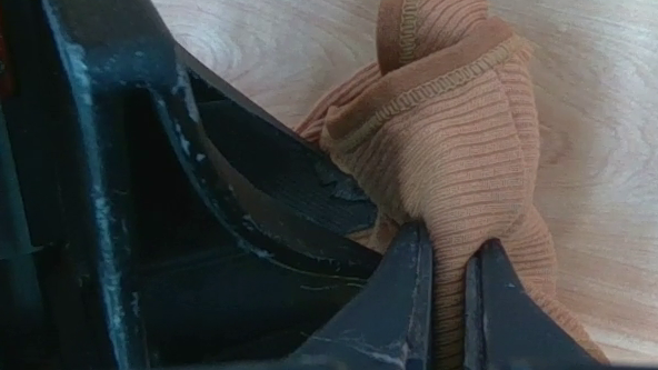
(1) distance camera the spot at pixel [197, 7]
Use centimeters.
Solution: Close to 21.6 cm.
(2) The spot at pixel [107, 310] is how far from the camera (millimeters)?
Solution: Its depth is about 101 mm.
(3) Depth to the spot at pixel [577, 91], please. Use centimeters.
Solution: Looks like 18.2 cm.
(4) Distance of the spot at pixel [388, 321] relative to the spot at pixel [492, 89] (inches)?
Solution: It's about 2.2 in.
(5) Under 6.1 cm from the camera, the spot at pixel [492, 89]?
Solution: Nope
